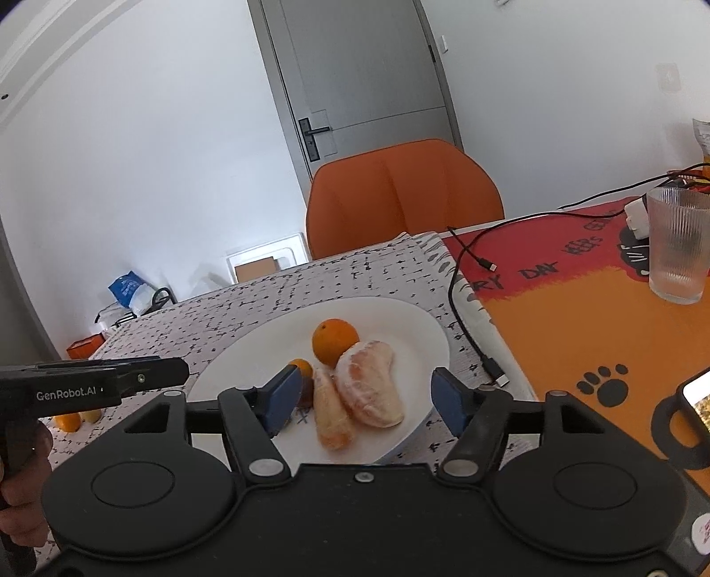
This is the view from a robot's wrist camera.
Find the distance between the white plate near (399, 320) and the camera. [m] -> 0.269 m.
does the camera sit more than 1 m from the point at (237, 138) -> Yep.
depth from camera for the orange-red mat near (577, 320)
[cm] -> 25.4 cm.
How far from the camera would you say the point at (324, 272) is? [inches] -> 19.5 in.
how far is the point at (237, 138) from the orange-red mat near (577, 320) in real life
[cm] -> 175.1 cm.
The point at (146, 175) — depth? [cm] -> 154.4 cm.
